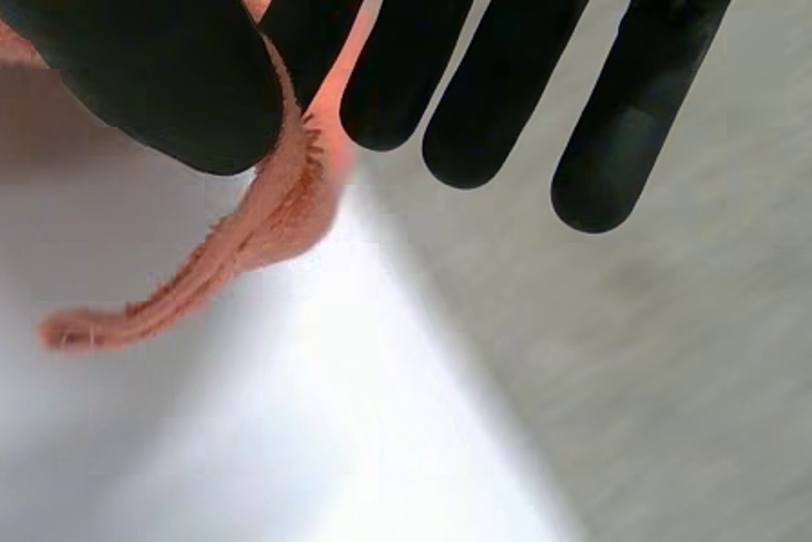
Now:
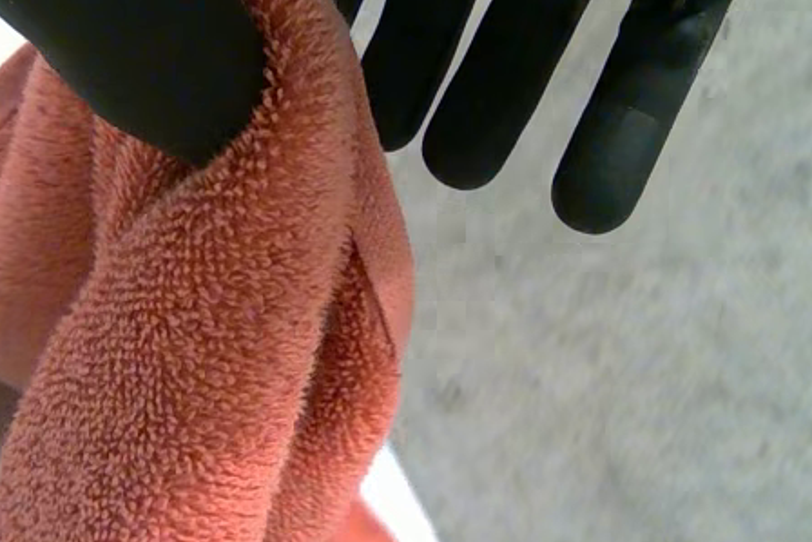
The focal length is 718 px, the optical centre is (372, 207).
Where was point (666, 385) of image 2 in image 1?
hidden
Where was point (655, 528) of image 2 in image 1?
[630, 245]
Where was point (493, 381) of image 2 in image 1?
hidden
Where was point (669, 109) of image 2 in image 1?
on the gripper
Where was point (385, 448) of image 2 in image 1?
[374, 203]
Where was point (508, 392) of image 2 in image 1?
hidden
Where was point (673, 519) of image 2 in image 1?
[647, 234]
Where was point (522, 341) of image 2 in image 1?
hidden
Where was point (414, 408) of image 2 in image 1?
[400, 165]
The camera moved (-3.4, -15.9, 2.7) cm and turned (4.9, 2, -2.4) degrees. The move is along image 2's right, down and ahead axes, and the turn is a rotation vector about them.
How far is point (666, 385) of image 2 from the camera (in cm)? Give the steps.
Match in image 1: hidden, so can't triangulate
Estimated depth ≈ 55.2 cm
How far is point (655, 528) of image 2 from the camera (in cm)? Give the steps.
Match in image 1: (630, 245)
Lens distortion: small
Corrected for the turn = (630, 245) rotated by (-4.9, -2, 2.4) degrees = (601, 316)
Disparity in y = 316 − 528 = -212 px
Pixels from centre = 316 − 207 = 109 px
Depth = (focal length × move down − pixels from centre × move ahead) ÷ disparity = (718 × (-15.9) − 109 × 2.7) ÷ (-212) = (-11416.2 − 294.3) ÷ (-212) = -11710.5 ÷ (-212) = 55.2 cm
